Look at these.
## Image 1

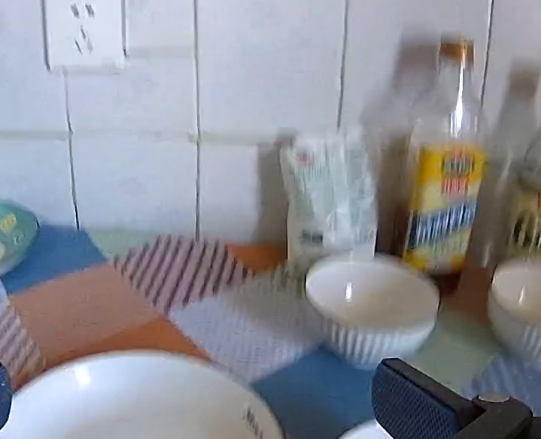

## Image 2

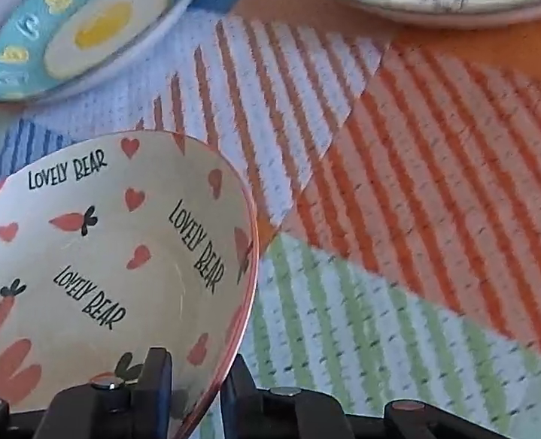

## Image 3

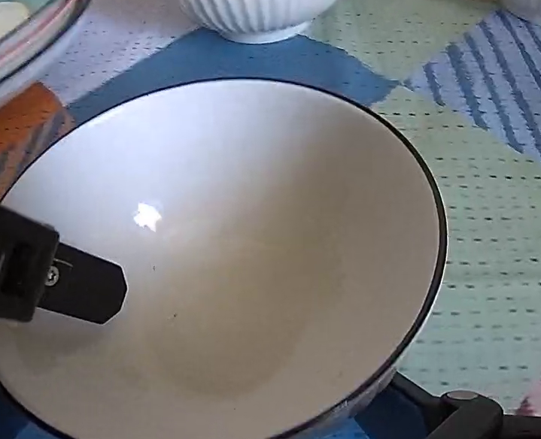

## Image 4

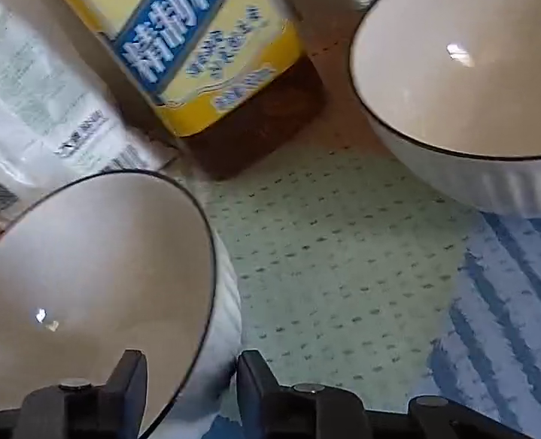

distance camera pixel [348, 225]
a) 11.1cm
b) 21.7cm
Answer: b)
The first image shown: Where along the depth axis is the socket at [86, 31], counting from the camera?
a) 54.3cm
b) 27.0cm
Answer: a)
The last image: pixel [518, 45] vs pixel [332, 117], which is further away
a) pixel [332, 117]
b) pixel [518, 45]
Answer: a)
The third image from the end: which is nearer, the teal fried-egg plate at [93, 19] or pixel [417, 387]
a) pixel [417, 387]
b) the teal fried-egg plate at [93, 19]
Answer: a)
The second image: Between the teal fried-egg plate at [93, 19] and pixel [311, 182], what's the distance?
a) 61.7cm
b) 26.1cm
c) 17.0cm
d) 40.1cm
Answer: b)
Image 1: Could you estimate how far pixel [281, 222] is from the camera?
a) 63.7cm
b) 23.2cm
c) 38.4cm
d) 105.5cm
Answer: a)
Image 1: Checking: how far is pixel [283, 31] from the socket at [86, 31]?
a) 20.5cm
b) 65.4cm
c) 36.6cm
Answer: a)
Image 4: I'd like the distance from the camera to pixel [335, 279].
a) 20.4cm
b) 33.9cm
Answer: a)
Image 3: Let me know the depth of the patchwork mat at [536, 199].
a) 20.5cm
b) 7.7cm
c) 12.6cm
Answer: a)
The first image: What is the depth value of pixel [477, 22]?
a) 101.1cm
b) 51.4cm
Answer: b)
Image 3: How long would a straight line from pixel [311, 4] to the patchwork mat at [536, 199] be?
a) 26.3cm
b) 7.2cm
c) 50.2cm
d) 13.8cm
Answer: d)
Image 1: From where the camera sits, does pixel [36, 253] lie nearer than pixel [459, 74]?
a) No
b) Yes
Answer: a)
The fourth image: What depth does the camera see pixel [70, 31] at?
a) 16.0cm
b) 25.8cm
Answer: b)
